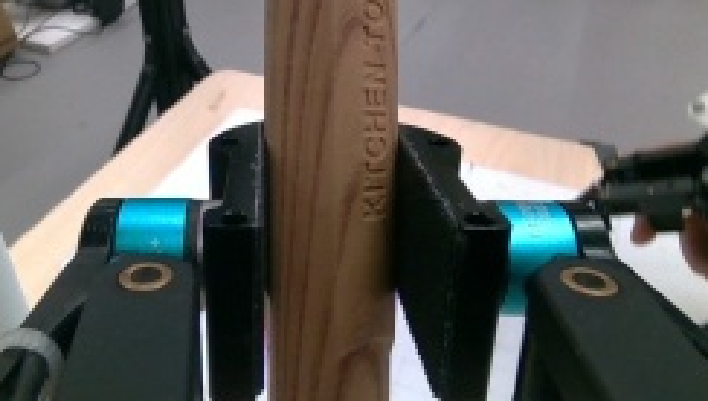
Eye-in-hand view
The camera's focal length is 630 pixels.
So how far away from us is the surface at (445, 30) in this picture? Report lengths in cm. About 235.7 cm from the camera.
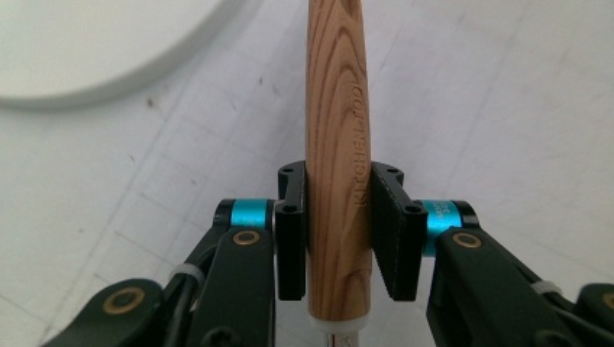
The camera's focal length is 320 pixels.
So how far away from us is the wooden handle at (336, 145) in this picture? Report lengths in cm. About 8.6 cm from the camera.
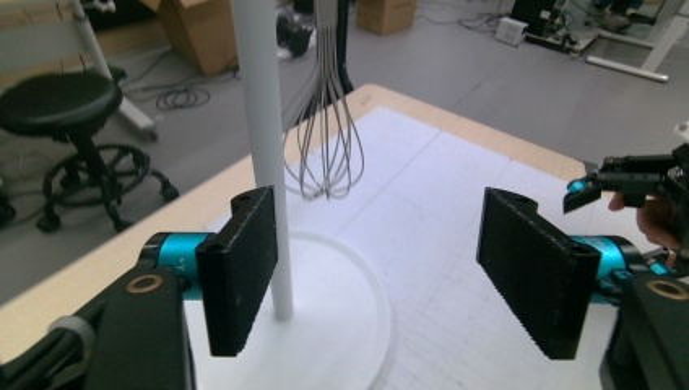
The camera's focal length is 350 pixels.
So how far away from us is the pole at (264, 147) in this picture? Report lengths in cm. About 19.7 cm from the camera.
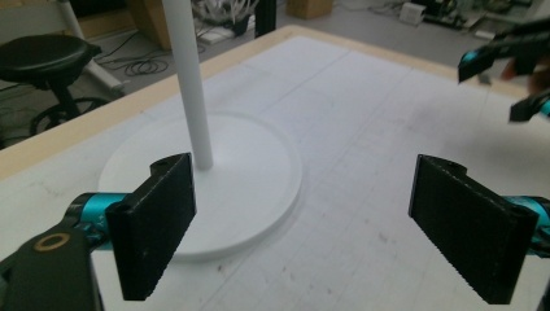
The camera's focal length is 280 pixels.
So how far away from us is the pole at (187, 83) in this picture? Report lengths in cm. About 22.9 cm from the camera.
